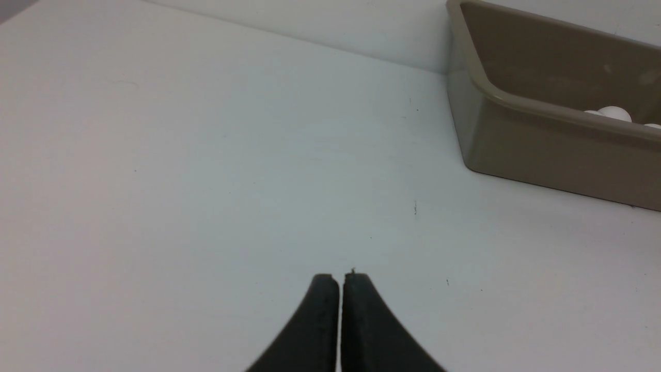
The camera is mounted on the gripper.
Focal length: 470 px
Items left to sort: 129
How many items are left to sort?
There are 129 items left to sort.
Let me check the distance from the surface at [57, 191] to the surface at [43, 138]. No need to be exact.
58 mm
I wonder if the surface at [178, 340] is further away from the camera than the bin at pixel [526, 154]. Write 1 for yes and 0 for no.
0
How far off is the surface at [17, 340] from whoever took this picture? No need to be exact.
227 mm
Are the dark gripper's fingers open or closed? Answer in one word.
Closed
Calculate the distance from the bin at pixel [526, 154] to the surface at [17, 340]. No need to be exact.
377 mm
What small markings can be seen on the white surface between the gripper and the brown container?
Small dark marks
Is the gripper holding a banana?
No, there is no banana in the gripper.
